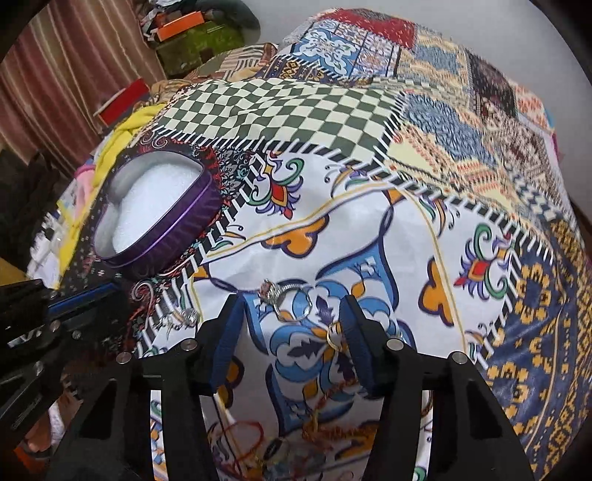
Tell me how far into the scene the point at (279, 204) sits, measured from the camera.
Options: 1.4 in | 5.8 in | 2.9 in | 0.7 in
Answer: 5.8 in
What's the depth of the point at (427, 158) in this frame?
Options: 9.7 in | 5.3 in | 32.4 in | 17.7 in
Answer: 5.3 in
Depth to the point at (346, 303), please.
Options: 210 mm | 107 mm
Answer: 107 mm
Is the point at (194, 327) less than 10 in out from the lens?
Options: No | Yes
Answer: Yes
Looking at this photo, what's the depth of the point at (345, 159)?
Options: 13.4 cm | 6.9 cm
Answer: 13.4 cm
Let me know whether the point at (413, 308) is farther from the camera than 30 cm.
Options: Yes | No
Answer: No
